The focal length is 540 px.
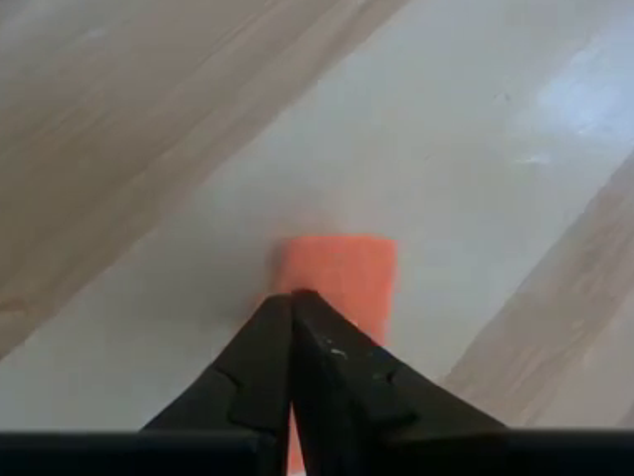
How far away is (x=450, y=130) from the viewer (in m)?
0.105

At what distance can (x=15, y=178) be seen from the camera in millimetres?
68

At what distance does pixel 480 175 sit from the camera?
0.370 feet

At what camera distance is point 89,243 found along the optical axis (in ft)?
0.247

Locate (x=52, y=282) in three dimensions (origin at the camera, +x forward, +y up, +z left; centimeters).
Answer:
(7.4, -0.6, 3.8)

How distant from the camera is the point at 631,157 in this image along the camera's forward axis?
0.448 ft

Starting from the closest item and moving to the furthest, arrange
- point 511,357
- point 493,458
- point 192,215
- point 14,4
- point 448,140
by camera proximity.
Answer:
point 493,458, point 14,4, point 192,215, point 448,140, point 511,357

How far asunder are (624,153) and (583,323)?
0.043 meters

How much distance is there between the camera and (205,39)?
0.076m

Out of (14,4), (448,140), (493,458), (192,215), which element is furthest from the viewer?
(448,140)

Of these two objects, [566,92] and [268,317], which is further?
[566,92]

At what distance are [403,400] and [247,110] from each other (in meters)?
0.047

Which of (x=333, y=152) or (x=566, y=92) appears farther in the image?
(x=566, y=92)

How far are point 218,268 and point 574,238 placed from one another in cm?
8.9

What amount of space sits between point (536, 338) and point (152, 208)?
3.97 inches

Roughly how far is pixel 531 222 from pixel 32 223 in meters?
0.101

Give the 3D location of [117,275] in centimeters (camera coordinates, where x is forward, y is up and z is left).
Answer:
(7.9, -0.6, 3.0)

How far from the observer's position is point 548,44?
4.44 inches

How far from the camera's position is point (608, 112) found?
128 mm

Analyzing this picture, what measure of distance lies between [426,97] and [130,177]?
55 mm

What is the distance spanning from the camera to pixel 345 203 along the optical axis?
3.84 inches

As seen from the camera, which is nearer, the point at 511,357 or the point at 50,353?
the point at 50,353

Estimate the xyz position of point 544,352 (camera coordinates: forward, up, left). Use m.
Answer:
(0.141, -0.028, -0.055)
